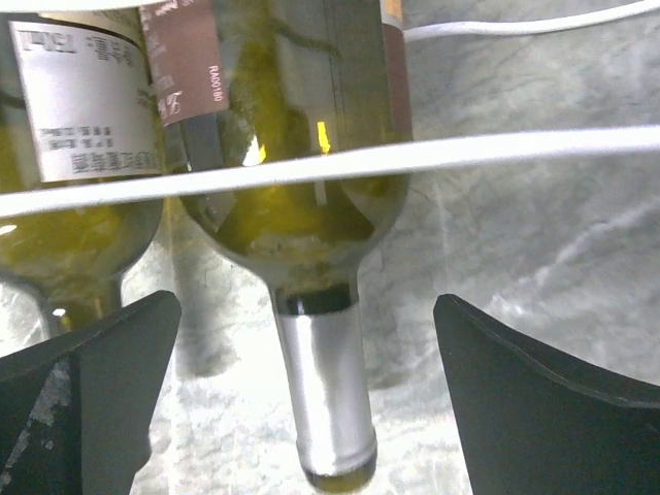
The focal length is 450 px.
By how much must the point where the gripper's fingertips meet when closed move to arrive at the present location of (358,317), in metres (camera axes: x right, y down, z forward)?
(0.018, 0.005, 0.002)

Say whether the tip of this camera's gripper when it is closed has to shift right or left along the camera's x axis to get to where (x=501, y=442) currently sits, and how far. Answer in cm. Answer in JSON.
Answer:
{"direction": "right", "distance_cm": 4.5}

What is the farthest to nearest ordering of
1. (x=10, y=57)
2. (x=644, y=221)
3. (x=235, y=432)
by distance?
1. (x=235, y=432)
2. (x=644, y=221)
3. (x=10, y=57)

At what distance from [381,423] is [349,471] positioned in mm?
53

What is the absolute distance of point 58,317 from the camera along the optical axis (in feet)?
0.508

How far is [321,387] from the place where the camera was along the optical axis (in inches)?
5.88

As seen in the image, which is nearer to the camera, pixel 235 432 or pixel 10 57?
pixel 10 57

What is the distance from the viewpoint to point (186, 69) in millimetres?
112

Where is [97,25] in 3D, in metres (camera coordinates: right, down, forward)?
(-0.070, -0.066, 0.131)

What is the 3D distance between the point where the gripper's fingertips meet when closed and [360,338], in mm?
24

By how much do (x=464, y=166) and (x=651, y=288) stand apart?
0.083 meters

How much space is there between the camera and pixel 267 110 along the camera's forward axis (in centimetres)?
10.9

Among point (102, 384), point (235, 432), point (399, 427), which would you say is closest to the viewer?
point (102, 384)

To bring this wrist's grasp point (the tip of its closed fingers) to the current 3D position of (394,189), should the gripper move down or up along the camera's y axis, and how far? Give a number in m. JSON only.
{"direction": "up", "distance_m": 0.035}

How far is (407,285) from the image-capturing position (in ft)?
0.619

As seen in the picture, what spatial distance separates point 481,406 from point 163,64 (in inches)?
4.64

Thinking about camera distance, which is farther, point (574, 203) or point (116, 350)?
point (574, 203)

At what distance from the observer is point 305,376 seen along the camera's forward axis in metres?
0.149

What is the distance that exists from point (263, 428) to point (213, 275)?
0.258ft

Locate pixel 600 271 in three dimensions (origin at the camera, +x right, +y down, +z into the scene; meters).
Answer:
(0.103, 0.009, 0.171)

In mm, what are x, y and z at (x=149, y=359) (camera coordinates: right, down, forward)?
(-52, 32, 126)

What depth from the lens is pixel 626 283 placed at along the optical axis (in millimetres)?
170

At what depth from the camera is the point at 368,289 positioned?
0.193 metres

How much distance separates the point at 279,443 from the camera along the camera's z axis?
217mm

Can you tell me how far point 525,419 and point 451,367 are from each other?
0.159 feet

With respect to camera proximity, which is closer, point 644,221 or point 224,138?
point 224,138

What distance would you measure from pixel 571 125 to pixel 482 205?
4.2cm
